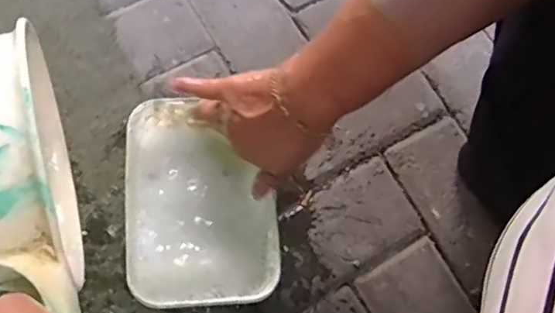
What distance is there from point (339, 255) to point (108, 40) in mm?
371

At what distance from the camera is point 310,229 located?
2.025 ft

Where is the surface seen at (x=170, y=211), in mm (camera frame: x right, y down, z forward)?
(-109, 56, 568)

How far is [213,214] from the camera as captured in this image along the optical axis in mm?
571

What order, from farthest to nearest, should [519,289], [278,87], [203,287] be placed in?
[203,287], [278,87], [519,289]

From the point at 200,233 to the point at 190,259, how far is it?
0.028 meters

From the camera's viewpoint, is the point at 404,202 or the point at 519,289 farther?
the point at 404,202

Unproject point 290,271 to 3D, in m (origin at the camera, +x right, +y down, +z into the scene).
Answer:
(0.014, 0.123, 0.600)

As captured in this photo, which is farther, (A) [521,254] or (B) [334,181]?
(B) [334,181]

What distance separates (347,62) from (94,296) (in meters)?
0.360

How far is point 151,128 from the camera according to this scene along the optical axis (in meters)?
0.590

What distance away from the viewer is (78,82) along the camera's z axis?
2.075ft

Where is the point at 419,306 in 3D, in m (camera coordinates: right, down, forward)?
(0.153, 0.161, 0.604)

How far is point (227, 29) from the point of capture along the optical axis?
0.685 meters

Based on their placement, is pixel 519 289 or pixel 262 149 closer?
pixel 519 289

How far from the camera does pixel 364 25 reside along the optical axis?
14.60 inches

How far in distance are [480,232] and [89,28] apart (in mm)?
519

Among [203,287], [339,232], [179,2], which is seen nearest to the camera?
[203,287]

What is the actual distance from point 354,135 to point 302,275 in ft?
0.573

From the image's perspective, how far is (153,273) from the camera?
0.540 meters

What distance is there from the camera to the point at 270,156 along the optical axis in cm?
47.1

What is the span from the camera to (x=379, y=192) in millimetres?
641

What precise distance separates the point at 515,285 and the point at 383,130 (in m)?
0.435
